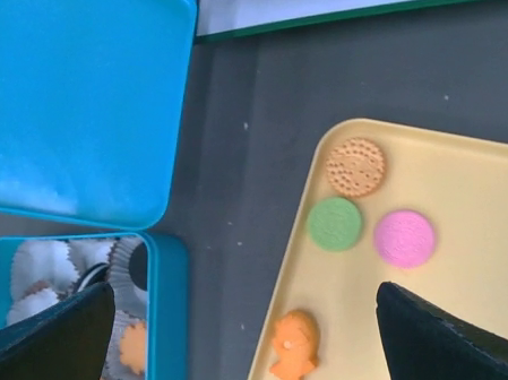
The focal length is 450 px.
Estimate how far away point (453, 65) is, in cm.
34.6
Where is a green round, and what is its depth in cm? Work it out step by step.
Pixel: (335, 222)
Edges: (307, 223), (362, 223)
Span in the image = 362 - 307 = 55 px
Physical span ≈ 4.4 cm
Depth = focal length * physical span / span in the image = 450 * 4.4 / 55 = 36.0 cm
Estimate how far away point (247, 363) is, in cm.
37.8
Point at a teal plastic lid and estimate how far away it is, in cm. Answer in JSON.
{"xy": [41, 67], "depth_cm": 29.5}
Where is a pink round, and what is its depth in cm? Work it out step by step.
Pixel: (405, 240)
Edges: (373, 239), (435, 239)
Span in the image = 435 - 373 = 62 px
Physical span ≈ 4.5 cm
Depth = focal length * physical span / span in the image = 450 * 4.5 / 62 = 32.7 cm
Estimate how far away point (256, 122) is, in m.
0.399
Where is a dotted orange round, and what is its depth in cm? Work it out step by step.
Pixel: (354, 163)
Edges: (326, 167), (385, 167)
Span in the image = 385 - 326 = 59 px
Physical span ≈ 4.6 cm
Depth = focal length * physical span / span in the image = 450 * 4.6 / 59 = 35.1 cm
